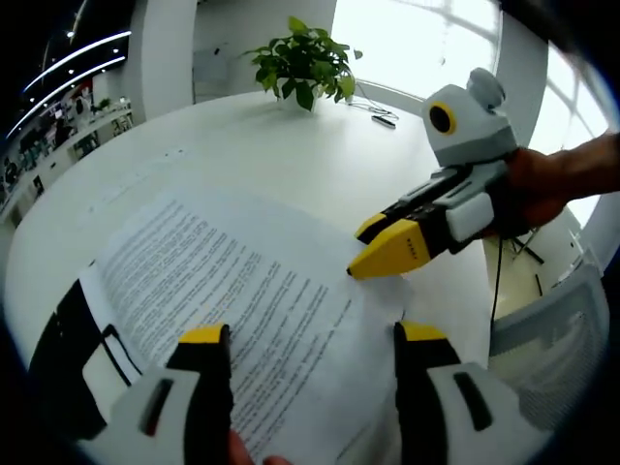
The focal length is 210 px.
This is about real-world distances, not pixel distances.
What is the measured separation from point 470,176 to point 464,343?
0.162 meters

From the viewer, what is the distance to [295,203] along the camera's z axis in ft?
0.840

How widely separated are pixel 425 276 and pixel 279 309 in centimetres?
16.1

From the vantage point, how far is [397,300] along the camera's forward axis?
156 millimetres

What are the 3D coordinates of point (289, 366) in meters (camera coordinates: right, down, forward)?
(-0.016, 0.090, 0.116)

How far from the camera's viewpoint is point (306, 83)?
0.500 metres

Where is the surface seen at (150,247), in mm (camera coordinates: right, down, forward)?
(-169, 16, 164)

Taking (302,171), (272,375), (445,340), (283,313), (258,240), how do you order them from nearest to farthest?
(445,340)
(272,375)
(283,313)
(258,240)
(302,171)

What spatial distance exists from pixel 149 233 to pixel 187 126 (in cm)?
48.1

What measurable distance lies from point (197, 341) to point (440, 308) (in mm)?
212

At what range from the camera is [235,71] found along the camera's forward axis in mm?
1992

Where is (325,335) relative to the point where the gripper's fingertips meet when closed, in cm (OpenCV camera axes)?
(0.6, 1.5, 1.8)

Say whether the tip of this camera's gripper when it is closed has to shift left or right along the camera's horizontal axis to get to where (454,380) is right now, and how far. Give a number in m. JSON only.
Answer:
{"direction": "right", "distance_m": 0.048}

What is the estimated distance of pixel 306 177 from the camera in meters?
0.305

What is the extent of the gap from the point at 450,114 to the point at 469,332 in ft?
0.689

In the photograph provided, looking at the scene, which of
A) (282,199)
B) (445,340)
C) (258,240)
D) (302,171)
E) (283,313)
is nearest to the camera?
(445,340)

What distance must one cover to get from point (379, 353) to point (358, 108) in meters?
1.095

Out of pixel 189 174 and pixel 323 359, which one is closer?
pixel 323 359

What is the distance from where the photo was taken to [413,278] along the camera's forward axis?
19.5 cm

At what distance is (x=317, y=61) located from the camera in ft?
1.432

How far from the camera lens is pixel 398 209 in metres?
0.169

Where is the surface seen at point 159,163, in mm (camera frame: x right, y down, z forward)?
(-306, -138, 306)

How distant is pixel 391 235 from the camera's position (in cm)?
11.2

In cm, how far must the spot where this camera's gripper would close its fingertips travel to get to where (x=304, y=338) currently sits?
2.4

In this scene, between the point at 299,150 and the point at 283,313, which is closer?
the point at 283,313

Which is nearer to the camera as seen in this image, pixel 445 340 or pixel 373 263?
pixel 445 340

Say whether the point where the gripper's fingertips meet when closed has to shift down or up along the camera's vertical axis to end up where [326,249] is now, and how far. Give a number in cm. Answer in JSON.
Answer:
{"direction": "up", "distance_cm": 4.2}
